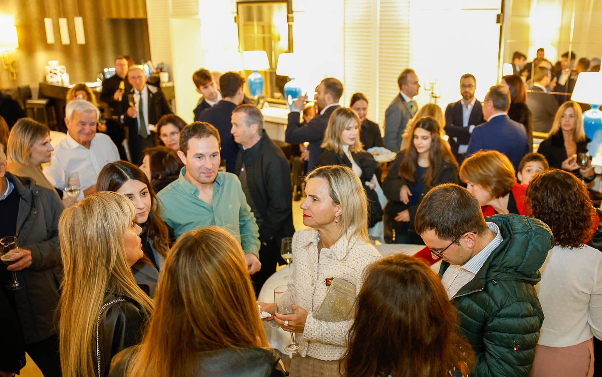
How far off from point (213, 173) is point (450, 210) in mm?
1459

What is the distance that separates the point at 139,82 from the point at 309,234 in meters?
4.64

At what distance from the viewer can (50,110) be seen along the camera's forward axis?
31.1 ft

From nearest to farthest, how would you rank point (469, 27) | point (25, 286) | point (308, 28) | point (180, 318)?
1. point (180, 318)
2. point (25, 286)
3. point (469, 27)
4. point (308, 28)

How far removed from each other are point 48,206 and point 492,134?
11.3 feet

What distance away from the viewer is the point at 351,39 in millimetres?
6746

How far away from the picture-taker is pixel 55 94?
30.3 ft

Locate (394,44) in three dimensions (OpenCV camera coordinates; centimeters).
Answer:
(119, -183, 631)

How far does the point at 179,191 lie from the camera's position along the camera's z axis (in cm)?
282

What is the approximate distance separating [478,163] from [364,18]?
4.24 metres

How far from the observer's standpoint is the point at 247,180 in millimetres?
3656

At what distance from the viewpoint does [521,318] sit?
1.64 metres

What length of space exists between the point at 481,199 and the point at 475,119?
2803 millimetres

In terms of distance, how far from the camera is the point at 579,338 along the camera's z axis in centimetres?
215

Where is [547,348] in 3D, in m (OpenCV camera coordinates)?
(1.07, 0.69, 2.16)

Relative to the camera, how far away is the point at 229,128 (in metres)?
4.76

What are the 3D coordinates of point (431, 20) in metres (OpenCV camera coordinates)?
(1.59, -2.05, 6.08)

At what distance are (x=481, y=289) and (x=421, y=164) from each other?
2.24 metres

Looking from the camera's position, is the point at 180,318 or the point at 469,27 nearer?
the point at 180,318

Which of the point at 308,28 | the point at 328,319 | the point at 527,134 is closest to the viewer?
the point at 328,319

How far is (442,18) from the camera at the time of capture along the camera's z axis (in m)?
5.99

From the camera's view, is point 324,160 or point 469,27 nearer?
point 324,160

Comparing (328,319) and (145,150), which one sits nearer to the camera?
(328,319)
